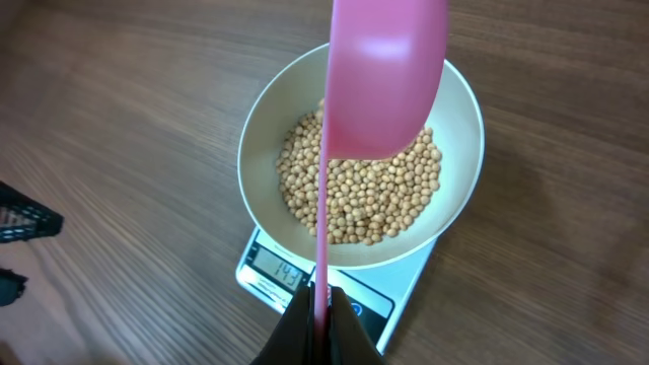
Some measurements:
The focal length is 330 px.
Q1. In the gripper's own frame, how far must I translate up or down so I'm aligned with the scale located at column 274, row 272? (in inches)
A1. 5.1 in down.

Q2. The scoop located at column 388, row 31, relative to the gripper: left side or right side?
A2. Right.

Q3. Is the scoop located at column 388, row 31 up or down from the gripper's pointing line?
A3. Up.

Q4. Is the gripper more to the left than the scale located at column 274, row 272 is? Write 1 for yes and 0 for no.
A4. 0

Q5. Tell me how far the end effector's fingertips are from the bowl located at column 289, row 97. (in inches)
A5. 8.2 in.

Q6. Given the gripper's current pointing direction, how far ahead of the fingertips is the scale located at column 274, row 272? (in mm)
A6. 169 mm.

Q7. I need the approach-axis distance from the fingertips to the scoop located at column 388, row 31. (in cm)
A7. 2.5 cm.

